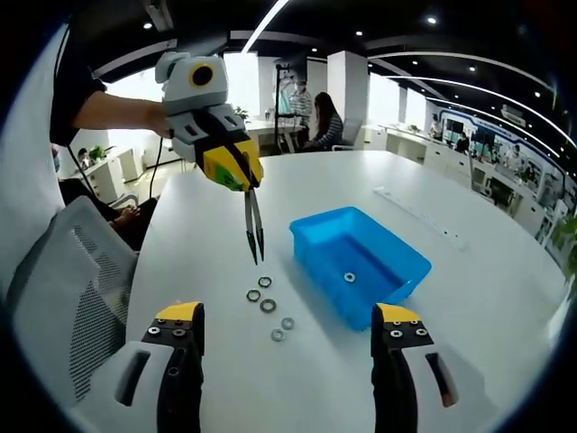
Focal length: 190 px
How far away does the washers at pixel [268, 305] sit from the point where this was shot? Report lengths in meters. Tell me briefly. 0.207 metres or so.
What's the camera's distance to the surface at [261, 159]? Report lengths in meters. Tell me briefly. Its depth is about 0.746 metres.
Say the depth of the container at pixel [325, 280]. Report lengths in meters. Tell me briefly. 0.210 metres or so.
In three-dimensional space, how far apart are the surface at [242, 163] and the surface at [325, 184]? Report lengths in meters. Tell me briefly. My estimate is 0.389 metres.
So how far away from us is the surface at [211, 156] in this picture? Report lengths in meters. Tell me briefly. The surface at [211, 156] sits about 0.141 metres away.
The surface at [242, 163] is how far from the camera? Report lengths in meters. Tell me briefly. Around 0.156 metres.
Can you tell me which is farther away, the surface at [293, 249] or the surface at [325, 184]? Tell me briefly. The surface at [325, 184].
